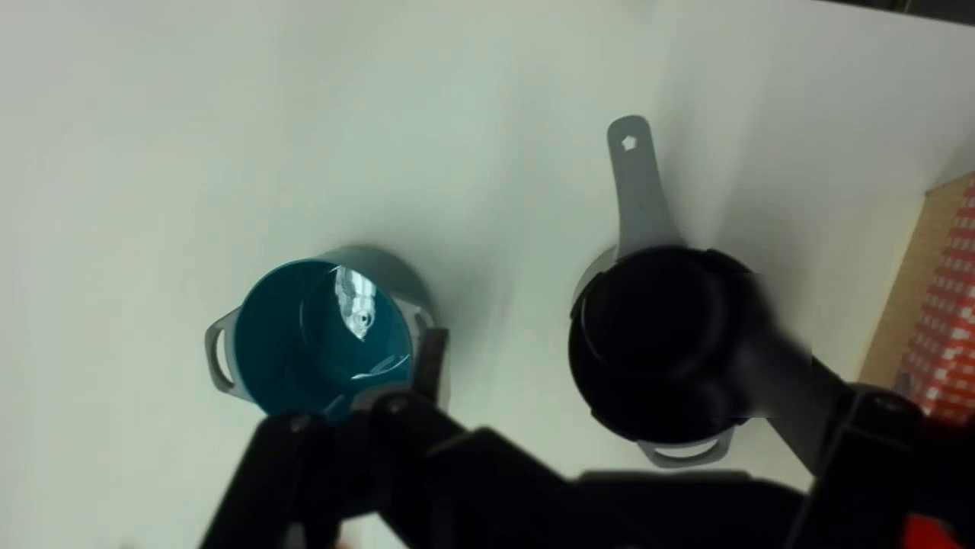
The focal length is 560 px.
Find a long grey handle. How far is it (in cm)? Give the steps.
Position in the image: (648, 229)
Edges: (622, 118), (649, 247)
Apparent size = sqrt((649 - 622)^2 + (247 - 118)^2) = 132 px
True size ≈ 7.2 cm
Distance = focal length * true size / apparent size = 560 * 7.2 / 132 = 30.5 cm
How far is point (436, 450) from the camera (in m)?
0.094
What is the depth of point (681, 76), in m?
0.360
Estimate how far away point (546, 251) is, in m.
0.392
